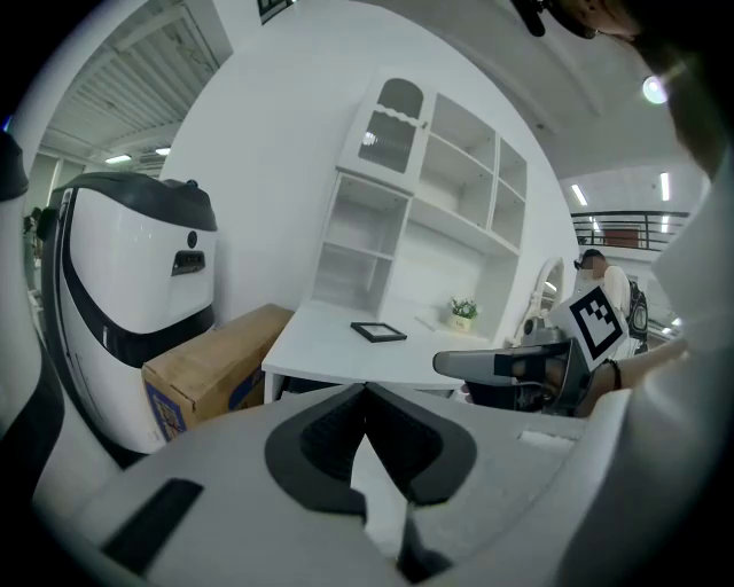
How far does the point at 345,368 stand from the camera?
0.304m

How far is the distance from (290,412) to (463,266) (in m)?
1.120

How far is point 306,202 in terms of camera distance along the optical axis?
2.451 ft

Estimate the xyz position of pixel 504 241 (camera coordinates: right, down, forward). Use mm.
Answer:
(692, -271, 717)

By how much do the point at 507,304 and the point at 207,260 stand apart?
139.7 cm

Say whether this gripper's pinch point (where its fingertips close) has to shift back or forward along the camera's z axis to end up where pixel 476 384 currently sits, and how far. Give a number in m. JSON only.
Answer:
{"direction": "forward", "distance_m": 0.040}

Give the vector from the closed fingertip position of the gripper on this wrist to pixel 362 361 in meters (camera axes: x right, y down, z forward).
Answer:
(-0.015, 0.086, 0.236)

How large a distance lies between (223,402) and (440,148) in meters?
1.154

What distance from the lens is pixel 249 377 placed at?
14.89 inches

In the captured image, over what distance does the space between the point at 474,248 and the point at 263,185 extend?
122.2 centimetres

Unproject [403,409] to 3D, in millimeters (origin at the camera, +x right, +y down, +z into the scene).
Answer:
(17, 53, 70)

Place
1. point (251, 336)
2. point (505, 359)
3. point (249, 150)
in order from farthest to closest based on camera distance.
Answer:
point (249, 150), point (251, 336), point (505, 359)

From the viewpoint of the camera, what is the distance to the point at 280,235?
0.753m

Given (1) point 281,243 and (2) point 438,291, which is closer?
(1) point 281,243

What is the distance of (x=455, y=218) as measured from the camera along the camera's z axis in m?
0.654

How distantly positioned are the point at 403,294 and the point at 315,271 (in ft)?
1.629

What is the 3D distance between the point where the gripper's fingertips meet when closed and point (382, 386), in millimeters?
13

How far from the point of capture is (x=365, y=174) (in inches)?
20.88

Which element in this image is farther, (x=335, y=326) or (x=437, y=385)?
(x=335, y=326)

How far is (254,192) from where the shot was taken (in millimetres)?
686

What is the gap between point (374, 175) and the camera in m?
0.536

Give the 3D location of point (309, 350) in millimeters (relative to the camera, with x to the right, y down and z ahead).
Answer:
(-116, 112, 333)

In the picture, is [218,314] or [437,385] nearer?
[437,385]

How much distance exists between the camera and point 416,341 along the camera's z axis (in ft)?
1.859

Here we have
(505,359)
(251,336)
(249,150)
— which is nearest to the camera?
(505,359)

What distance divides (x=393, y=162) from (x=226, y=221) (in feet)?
2.679

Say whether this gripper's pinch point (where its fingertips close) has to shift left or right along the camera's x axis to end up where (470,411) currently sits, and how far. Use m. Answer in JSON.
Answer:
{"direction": "right", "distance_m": 0.039}
